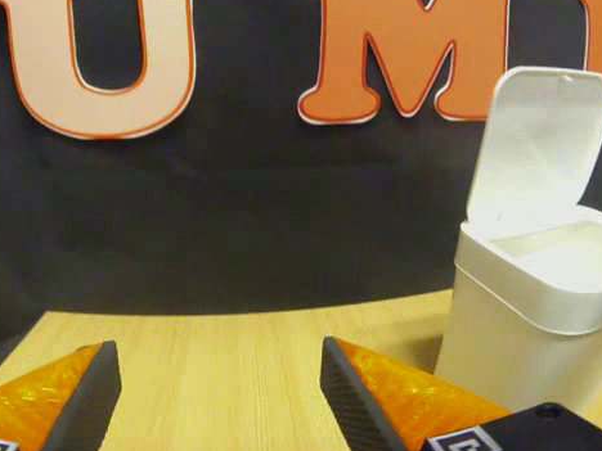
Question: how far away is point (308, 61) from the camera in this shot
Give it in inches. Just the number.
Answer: 18.7

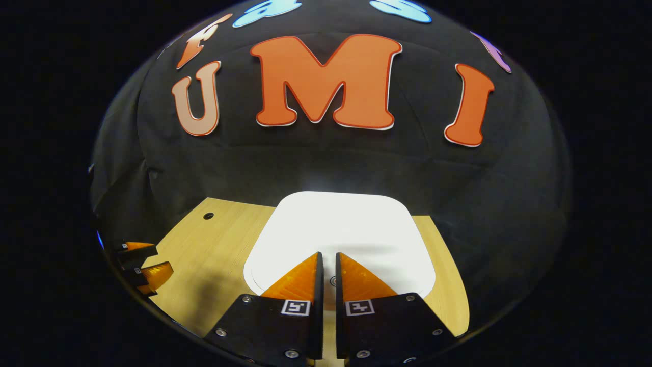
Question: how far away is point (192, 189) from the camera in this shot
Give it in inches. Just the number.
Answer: 21.3

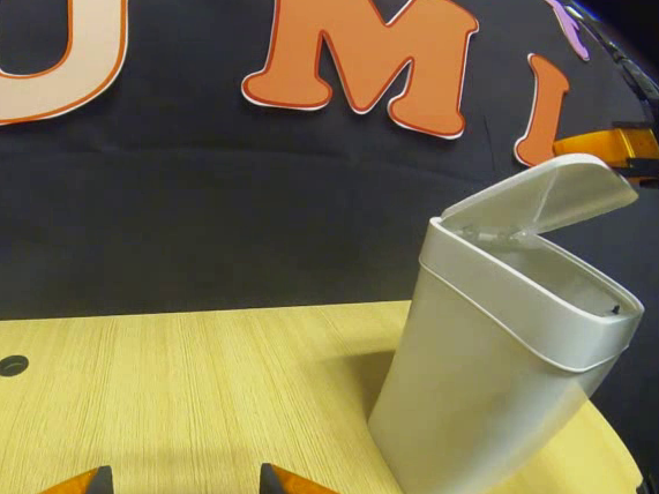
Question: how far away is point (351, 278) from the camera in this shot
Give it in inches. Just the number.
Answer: 26.0

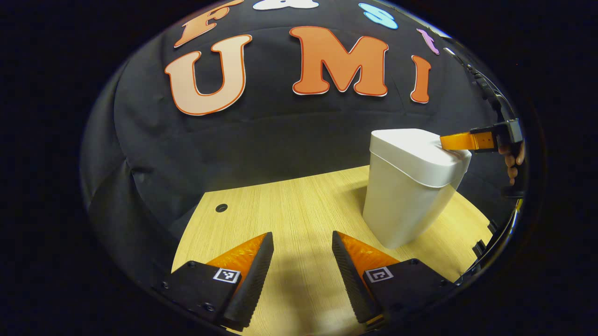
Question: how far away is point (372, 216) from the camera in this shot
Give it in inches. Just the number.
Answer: 14.7

